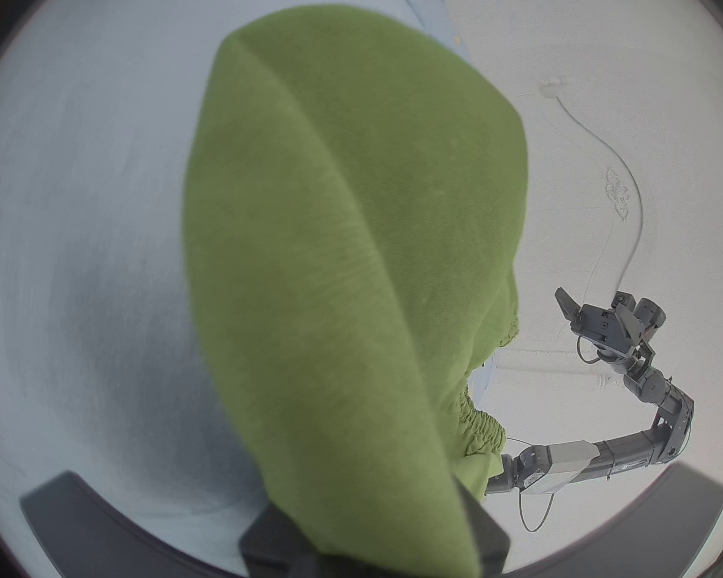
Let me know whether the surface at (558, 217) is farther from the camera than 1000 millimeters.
No.
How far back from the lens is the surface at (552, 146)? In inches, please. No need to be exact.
22 inches, roughly.
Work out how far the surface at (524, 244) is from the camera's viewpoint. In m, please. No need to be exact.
Approximately 0.66 meters.
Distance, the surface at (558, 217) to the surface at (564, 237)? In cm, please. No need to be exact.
About 8 centimeters, straight-line.
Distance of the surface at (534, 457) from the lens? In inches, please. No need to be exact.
Looks like 11 inches.
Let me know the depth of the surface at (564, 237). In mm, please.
571 millimeters.
